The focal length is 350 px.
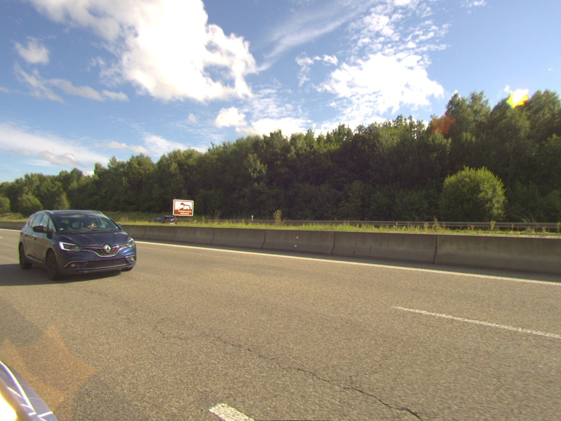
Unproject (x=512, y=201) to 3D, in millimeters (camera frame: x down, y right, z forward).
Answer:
(-1039, 26885, 39459)

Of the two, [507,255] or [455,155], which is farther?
[455,155]

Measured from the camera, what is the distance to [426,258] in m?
9.80

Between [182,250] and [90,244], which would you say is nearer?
[90,244]

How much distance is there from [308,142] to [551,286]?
2723 inches

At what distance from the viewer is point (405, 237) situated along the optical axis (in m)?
10.4

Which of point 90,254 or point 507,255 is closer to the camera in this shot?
point 507,255

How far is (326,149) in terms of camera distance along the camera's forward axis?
6153cm

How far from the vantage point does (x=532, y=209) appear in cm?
3629

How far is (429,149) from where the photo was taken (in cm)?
4642

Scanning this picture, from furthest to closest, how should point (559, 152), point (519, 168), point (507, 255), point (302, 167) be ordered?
point (302, 167), point (519, 168), point (559, 152), point (507, 255)

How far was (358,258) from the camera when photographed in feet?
36.5

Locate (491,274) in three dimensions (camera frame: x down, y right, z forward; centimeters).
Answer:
(144, 488, 789)

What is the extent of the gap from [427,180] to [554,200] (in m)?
15.3

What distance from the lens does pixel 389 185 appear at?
53468mm

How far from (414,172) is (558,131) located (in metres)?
19.0

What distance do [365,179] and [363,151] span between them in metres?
4.39

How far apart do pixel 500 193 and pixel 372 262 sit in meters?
30.1

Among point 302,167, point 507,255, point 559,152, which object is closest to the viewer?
point 507,255

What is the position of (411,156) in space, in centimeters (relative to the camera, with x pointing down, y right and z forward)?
(-726, 1829, 4820)

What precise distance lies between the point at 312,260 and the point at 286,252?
251cm

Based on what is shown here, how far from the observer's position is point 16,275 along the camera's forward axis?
9322 millimetres

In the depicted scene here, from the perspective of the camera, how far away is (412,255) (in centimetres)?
1007
